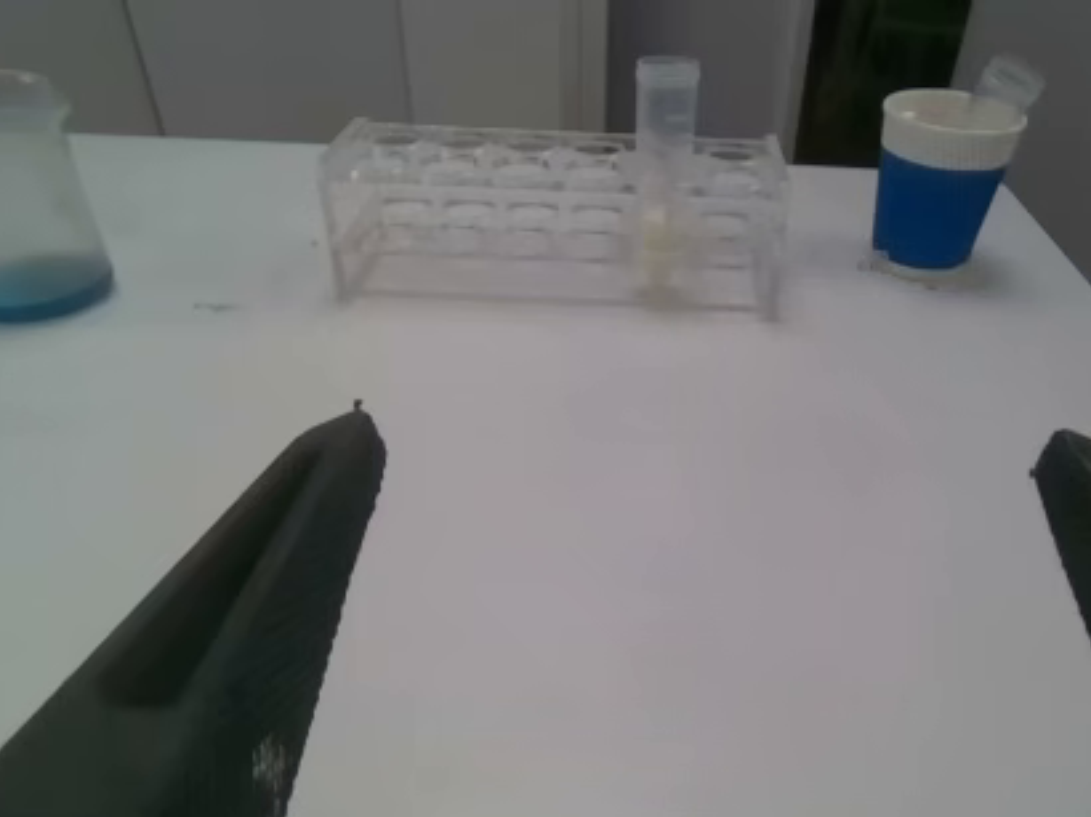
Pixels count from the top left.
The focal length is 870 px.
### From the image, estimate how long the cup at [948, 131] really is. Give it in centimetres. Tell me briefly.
close to 10.4 cm

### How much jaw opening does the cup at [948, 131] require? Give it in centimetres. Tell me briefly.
Around 6.4 cm, I'd say.

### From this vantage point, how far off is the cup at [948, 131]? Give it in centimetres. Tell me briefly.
Depth: 45.0 cm.

